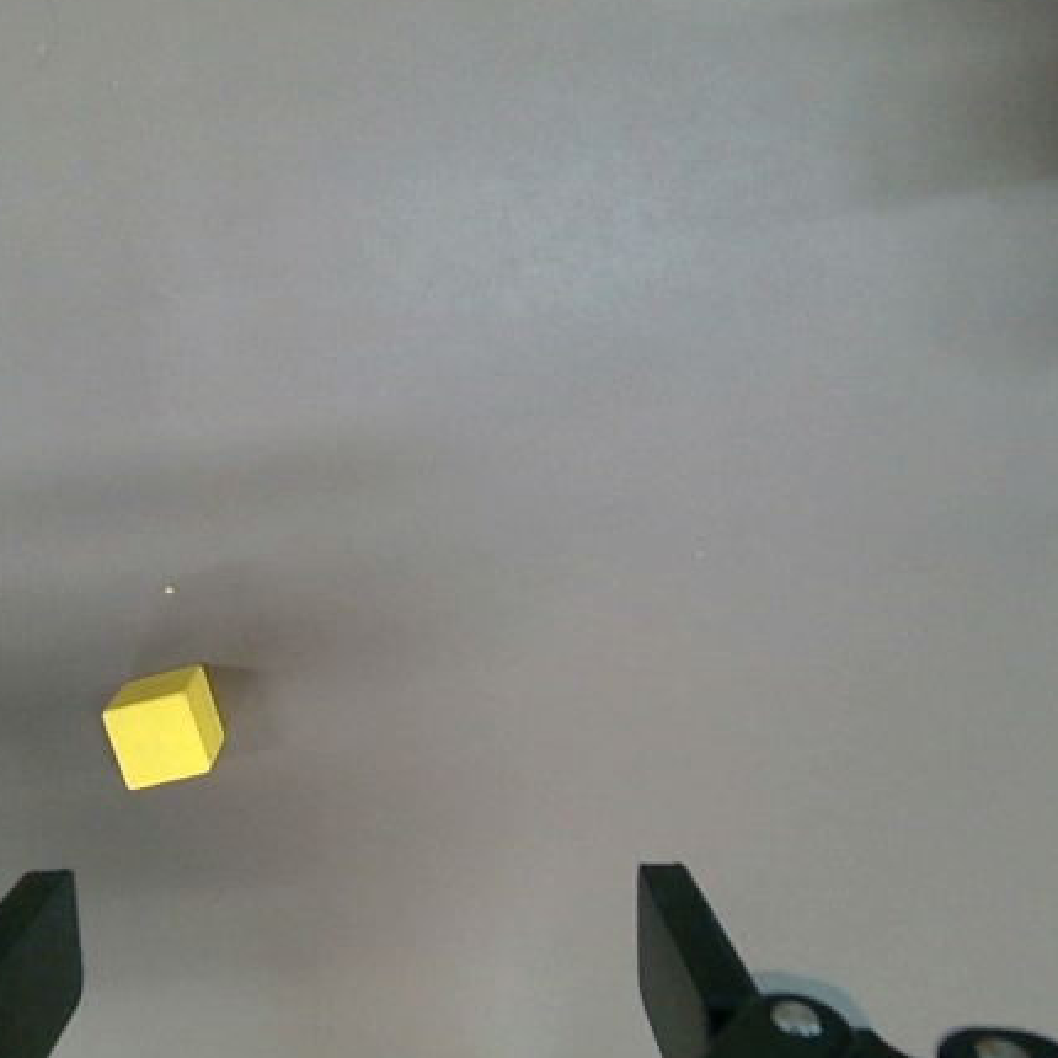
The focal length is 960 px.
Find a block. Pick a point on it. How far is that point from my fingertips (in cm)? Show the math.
Where the fingertips would meet: at (359, 884), depth: about 16.4 cm
Block: at (166, 727), depth: about 51.8 cm
Forward = object depth - fingertip depth = 51.8 - 16.4 = 35.4 cm
Right of the fingertips: about -12.8 cm
Down from the fingertips: about 4.3 cm
Distance = sqrt(forward^2 + right^2 + down^2) = sqrt(35.4^2 + (-12.8)^2 + 4.3^2) = 37.9 cm
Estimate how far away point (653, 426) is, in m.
0.536
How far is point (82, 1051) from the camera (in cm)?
62.0
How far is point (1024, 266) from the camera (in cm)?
51.8
